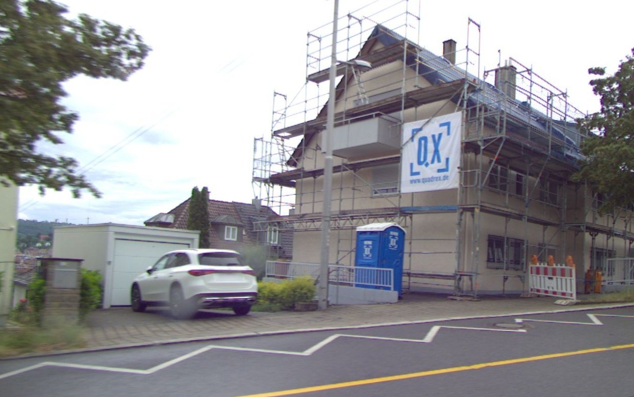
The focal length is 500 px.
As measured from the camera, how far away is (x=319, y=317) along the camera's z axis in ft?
35.1

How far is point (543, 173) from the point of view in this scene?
65.7 feet

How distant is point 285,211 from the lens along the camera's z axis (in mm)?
22942

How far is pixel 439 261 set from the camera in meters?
17.9

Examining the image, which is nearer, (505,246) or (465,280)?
(465,280)

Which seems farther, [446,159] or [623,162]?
[446,159]

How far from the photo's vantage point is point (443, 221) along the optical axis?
18.0 meters

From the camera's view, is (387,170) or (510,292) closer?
(510,292)

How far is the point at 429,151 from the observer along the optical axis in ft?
55.9

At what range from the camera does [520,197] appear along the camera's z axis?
815 inches

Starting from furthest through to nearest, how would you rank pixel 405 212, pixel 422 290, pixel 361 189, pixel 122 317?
pixel 361 189
pixel 405 212
pixel 422 290
pixel 122 317

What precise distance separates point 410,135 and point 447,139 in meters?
1.58

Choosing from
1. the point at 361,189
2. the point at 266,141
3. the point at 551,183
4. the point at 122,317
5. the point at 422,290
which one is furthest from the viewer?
the point at 266,141

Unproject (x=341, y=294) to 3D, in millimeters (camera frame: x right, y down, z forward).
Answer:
(753, 2865, 15326)

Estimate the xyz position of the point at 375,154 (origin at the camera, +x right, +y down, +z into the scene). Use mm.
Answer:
(2432, -1743, 20754)

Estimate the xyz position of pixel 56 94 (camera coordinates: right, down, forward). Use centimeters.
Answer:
(-302, -116, 597)

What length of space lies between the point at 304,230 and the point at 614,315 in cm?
1547

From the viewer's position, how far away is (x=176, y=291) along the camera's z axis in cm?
1145

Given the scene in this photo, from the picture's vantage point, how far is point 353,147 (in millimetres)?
20407

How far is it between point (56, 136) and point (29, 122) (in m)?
0.86

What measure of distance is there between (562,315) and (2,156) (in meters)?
10.2

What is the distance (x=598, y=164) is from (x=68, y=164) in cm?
1382

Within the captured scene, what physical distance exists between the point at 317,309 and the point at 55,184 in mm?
6543
